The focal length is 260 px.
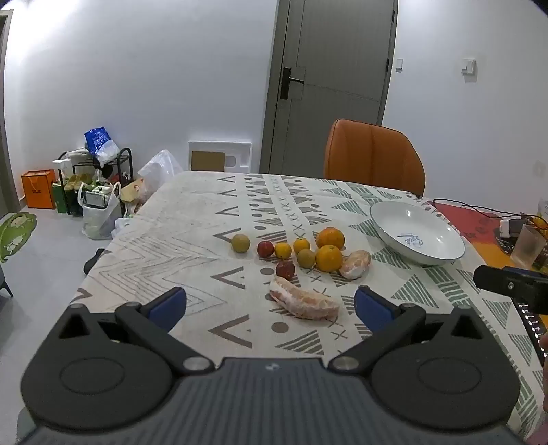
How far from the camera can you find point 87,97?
1.36 m

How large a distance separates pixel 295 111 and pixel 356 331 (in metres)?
1.67

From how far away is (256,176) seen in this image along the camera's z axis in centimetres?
62.9

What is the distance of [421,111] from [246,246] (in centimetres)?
148.7

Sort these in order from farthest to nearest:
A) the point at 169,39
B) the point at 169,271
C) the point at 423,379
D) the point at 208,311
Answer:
the point at 169,39, the point at 169,271, the point at 208,311, the point at 423,379

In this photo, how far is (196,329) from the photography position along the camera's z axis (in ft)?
0.77

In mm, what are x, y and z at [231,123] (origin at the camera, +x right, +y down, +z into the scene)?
(-282, -730, 1644)

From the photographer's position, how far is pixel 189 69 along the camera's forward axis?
1.41m

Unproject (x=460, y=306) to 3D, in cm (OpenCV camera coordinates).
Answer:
(28.3, 11.7, 29.4)

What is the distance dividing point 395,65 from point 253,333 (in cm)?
197.5

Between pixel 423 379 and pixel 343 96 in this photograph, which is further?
pixel 343 96

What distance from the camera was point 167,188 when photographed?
1.691 ft

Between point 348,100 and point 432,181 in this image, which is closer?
point 432,181

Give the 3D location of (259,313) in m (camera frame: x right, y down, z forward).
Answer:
(-0.014, 0.092, 0.267)

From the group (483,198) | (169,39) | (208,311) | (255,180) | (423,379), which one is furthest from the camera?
(169,39)

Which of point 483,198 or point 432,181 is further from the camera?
point 432,181

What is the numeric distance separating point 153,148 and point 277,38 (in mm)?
1170

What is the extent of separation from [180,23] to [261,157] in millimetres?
1181

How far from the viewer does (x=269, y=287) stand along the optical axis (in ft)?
1.00

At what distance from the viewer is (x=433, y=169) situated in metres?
1.18

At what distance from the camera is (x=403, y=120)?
1.43 m

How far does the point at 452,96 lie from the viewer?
0.94 metres

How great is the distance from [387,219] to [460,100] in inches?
41.08
